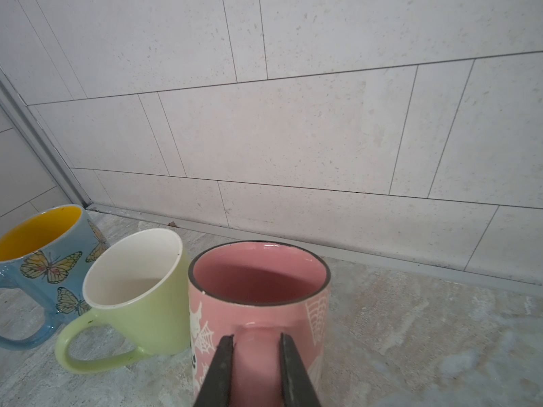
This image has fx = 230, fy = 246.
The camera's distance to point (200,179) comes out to 37.0cm.
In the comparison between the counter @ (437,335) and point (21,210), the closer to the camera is the counter @ (437,335).
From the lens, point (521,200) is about 23.4cm away.
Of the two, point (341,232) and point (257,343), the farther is point (341,232).
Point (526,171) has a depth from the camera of 22.2cm.
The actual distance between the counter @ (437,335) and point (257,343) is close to 22.3cm.
